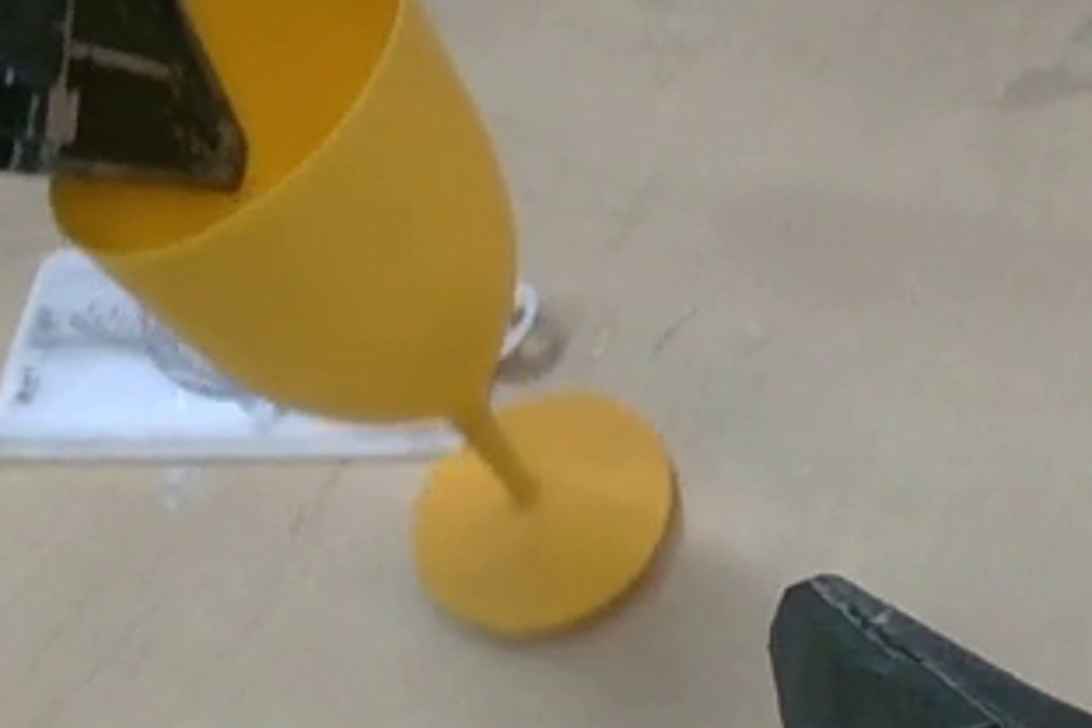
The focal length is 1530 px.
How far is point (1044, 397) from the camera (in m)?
0.379
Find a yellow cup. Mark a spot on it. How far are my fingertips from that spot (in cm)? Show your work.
Where the fingertips would meet: pixel (358, 610), depth ~ 15.0 cm
Yellow cup: pixel (320, 274), depth ~ 29.6 cm
Forward = object depth - fingertip depth = 29.6 - 15.0 = 14.6 cm
Right of the fingertips ~ -0.9 cm
Down from the fingertips ~ -5.0 cm
Total distance = sqrt(forward**2 + right**2 + down**2) = sqrt(14.6**2 + (-0.9)**2 + (-5.0)**2) = 15.5 cm
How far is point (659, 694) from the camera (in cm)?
38.2
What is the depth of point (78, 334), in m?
0.517
